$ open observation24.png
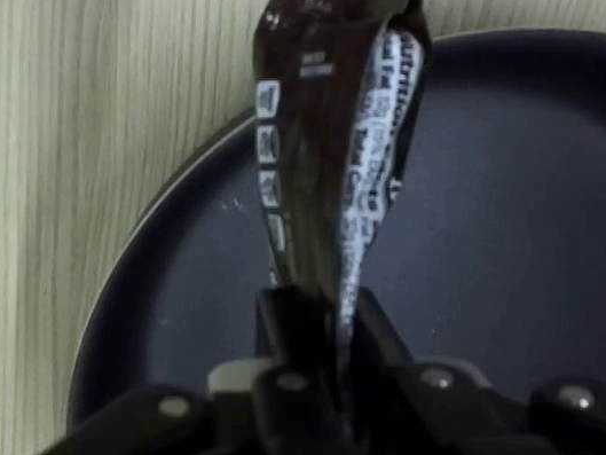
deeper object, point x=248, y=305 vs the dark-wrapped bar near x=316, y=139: point x=248, y=305
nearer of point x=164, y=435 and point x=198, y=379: point x=164, y=435
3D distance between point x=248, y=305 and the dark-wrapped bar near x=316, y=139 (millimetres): 178
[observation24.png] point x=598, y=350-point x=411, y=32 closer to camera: point x=411, y=32
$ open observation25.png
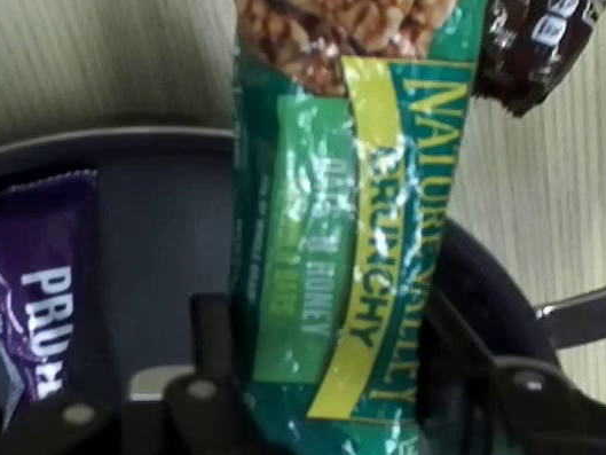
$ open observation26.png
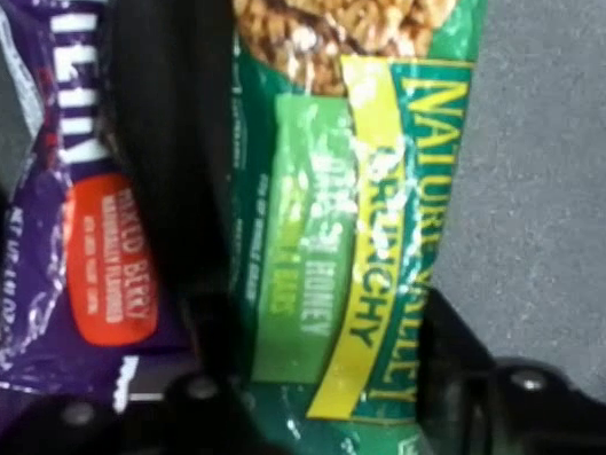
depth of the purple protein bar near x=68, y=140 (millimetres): 151
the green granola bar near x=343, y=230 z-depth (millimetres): 148
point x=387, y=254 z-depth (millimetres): 150
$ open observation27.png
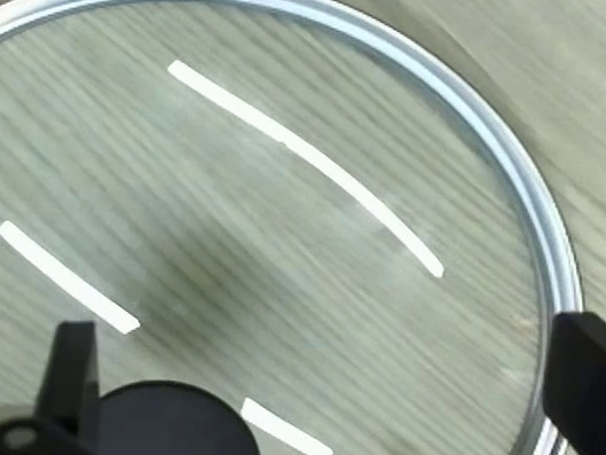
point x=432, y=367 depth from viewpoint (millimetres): 313
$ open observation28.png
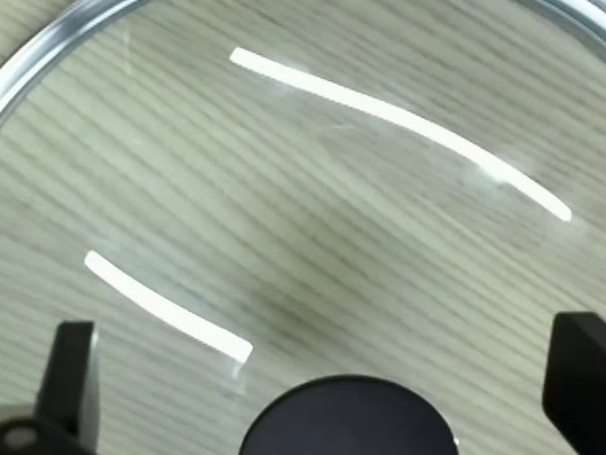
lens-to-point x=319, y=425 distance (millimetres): 217
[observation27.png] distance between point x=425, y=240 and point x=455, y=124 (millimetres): 40
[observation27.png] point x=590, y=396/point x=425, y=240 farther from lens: point x=425, y=240
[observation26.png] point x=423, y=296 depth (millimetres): 155
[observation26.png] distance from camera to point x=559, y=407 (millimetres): 125
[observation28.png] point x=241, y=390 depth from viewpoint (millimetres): 287
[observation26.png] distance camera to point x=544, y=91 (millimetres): 201
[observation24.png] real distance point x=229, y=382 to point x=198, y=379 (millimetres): 199
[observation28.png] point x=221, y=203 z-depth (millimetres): 265
